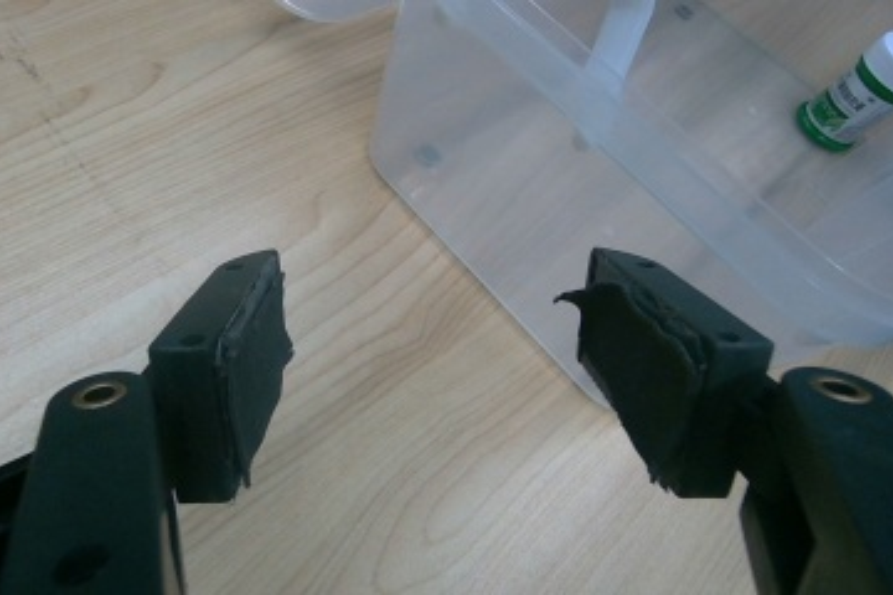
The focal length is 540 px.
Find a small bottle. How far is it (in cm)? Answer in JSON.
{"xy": [864, 88], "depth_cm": 29.9}
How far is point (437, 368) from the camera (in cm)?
20.5
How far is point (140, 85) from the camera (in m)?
0.23
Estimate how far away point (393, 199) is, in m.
0.24
